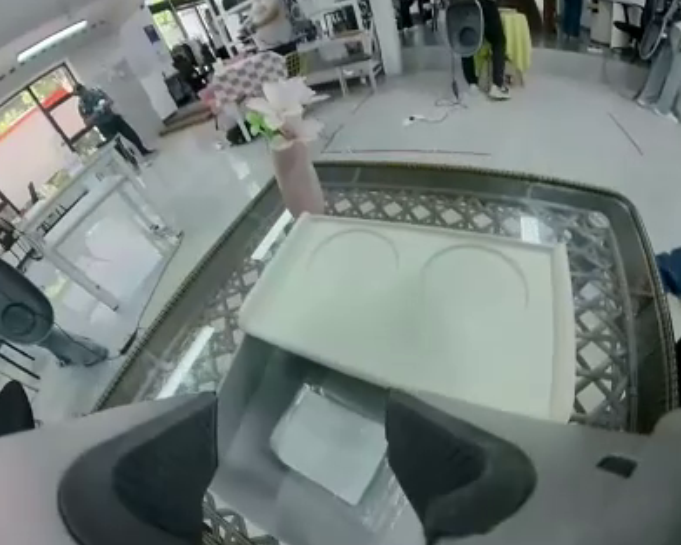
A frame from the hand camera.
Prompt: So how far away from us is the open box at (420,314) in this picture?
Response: That's 208 mm.

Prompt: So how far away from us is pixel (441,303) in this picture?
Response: That's 209 mm.

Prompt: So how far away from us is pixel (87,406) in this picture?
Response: That's 1022 mm.

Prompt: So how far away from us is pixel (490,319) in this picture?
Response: That's 192 mm.

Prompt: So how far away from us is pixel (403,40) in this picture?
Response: That's 2808 mm.

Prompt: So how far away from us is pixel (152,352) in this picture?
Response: That's 330 mm.

